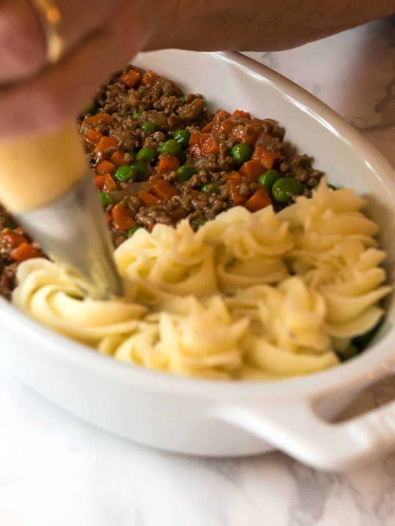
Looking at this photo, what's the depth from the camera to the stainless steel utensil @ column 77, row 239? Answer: roughly 30.4 cm
